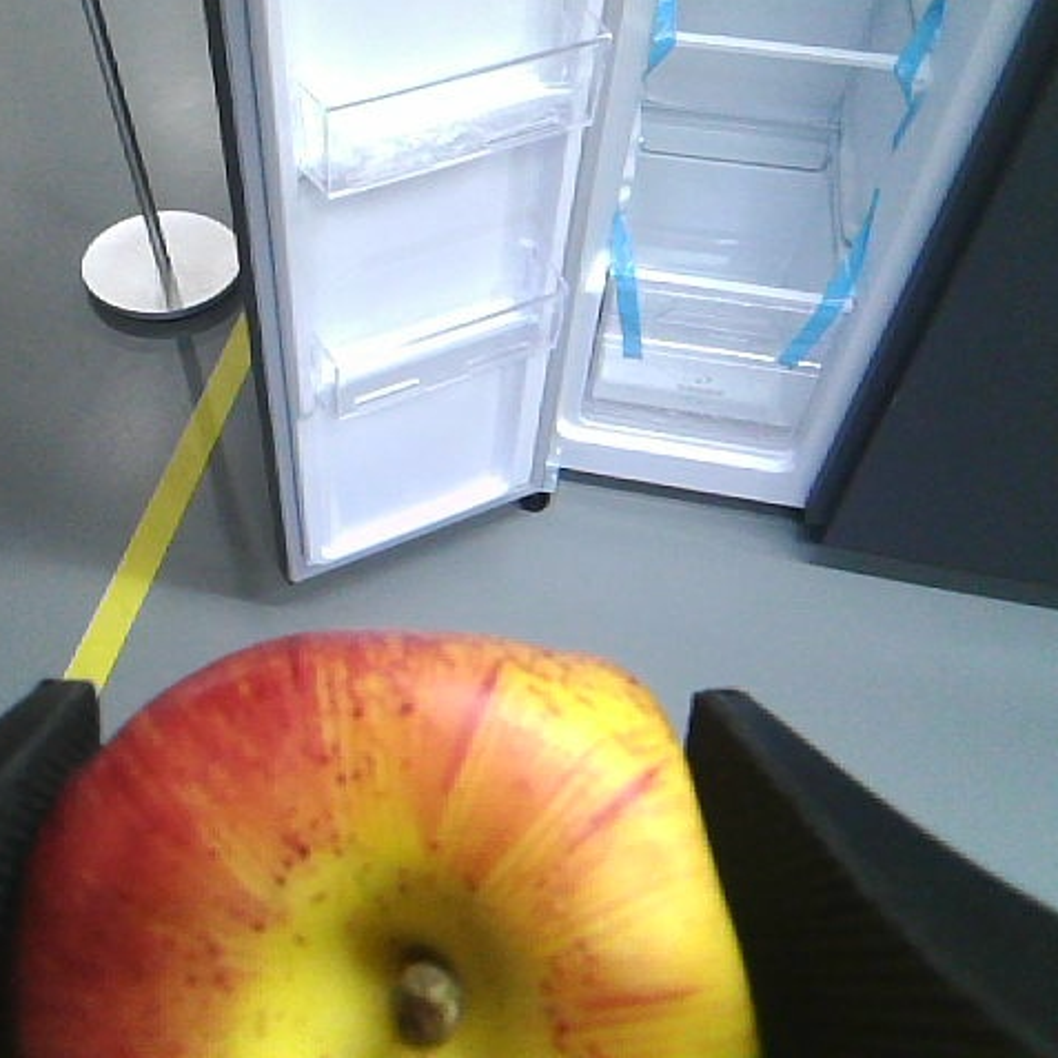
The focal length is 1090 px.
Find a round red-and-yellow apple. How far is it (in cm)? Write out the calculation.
Pixel: (360, 846)
Edge pixels: (36, 845), (706, 845)
Apparent size = 706 - 36 = 670 px
Physical size ≈ 5.8 cm
Distance = focal length × physical size / apparent size = 1090 × 5.8 / 670 = 9.4 cm
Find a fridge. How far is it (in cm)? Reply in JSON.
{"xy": [606, 236], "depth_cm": 132.8}
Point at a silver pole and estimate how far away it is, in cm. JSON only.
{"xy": [151, 220], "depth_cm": 182.8}
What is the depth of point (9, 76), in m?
2.39
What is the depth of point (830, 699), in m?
1.37
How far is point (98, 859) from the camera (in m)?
0.09
